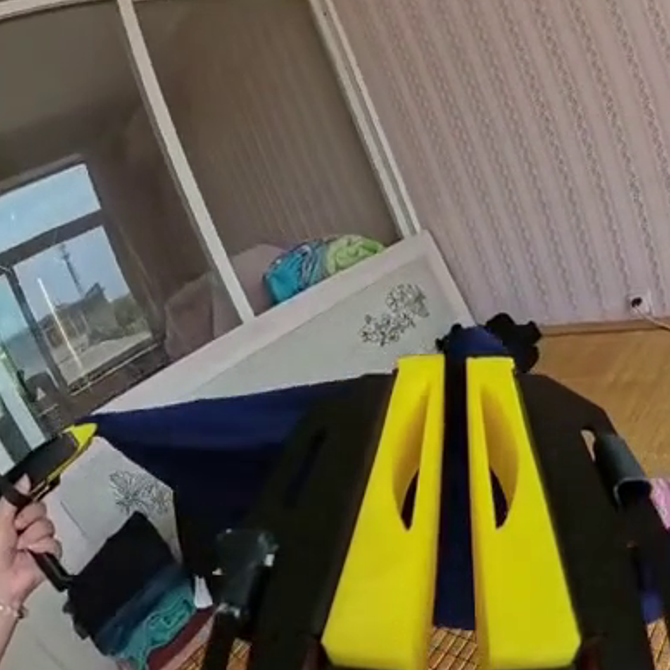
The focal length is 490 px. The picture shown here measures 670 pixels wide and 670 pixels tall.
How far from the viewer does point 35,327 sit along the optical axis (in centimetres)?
140.2

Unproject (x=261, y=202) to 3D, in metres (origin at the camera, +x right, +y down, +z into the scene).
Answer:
(-0.301, -0.518, 1.913)

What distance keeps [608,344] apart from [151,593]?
1.546 metres

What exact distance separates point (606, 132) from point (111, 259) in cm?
170.6

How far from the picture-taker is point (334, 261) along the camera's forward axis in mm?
1933

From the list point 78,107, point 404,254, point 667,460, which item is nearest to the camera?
point 667,460

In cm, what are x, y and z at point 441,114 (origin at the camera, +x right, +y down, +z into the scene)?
(39.6, -89.5, 183.1)

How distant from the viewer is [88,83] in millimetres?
1455

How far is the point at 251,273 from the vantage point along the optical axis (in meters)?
1.895

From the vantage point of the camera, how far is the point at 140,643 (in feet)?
3.047

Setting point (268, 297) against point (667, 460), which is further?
point (268, 297)

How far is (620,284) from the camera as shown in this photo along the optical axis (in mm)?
1576

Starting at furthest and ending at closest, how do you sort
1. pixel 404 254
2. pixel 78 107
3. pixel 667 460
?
1. pixel 404 254
2. pixel 78 107
3. pixel 667 460

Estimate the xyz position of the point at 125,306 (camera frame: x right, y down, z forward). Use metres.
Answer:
(-0.699, -0.096, 1.573)

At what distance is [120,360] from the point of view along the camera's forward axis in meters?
1.551

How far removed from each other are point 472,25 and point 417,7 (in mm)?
262

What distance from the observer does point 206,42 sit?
1702 mm

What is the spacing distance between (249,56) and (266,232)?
72.4 cm

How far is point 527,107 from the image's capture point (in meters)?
1.568

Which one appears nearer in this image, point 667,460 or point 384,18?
point 667,460

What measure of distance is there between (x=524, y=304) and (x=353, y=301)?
2.354ft

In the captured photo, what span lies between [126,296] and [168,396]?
392 millimetres

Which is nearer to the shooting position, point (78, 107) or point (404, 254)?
point (78, 107)
